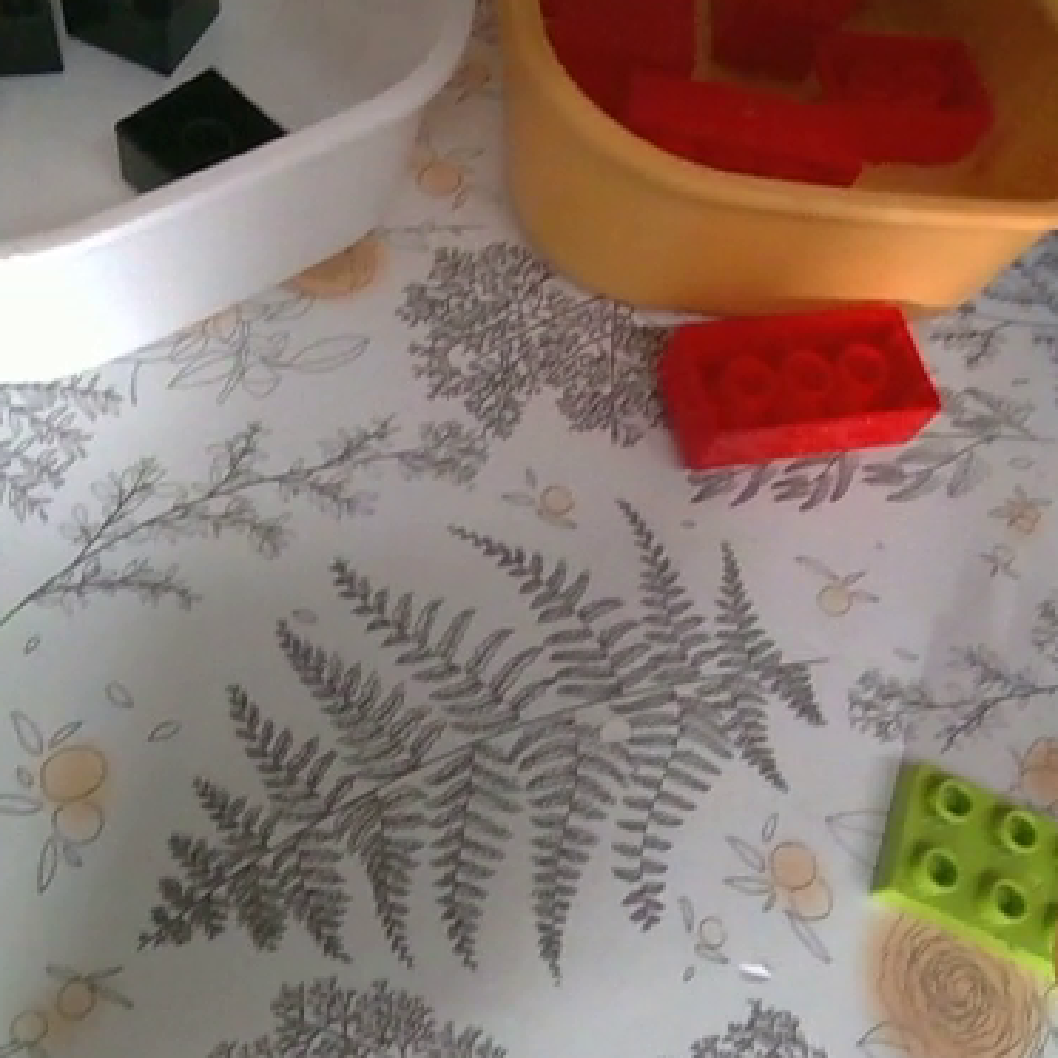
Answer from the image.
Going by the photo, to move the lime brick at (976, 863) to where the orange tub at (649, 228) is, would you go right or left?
left
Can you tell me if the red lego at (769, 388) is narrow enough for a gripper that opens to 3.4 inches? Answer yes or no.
yes
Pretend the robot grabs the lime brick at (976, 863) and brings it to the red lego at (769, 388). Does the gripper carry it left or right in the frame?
left
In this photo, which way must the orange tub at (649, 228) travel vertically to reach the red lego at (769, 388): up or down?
down
